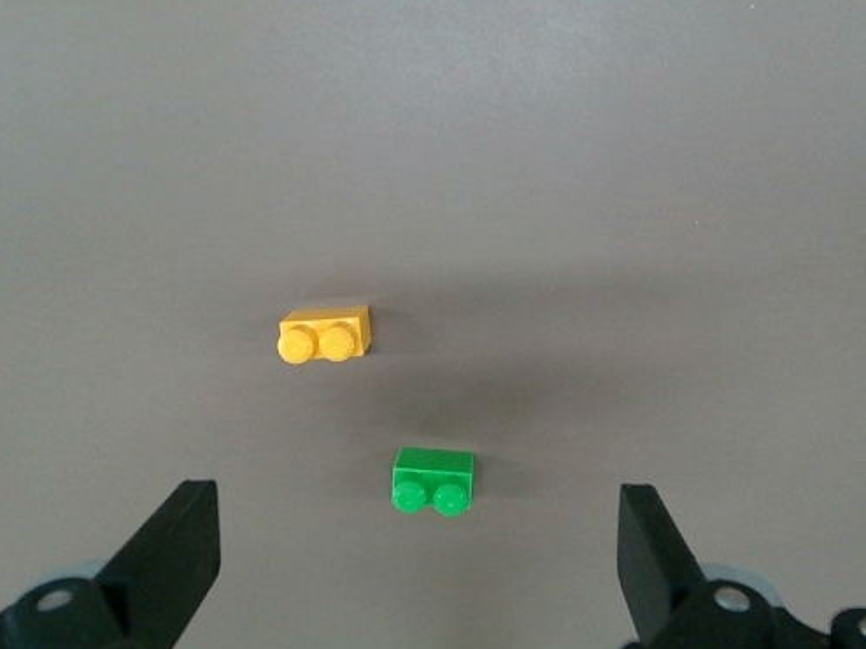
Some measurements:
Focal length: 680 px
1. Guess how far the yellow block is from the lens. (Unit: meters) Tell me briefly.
The yellow block sits 0.522m from the camera.
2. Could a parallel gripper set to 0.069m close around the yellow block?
yes
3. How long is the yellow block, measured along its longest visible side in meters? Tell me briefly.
Lengthwise, the yellow block comes in at around 0.070m.
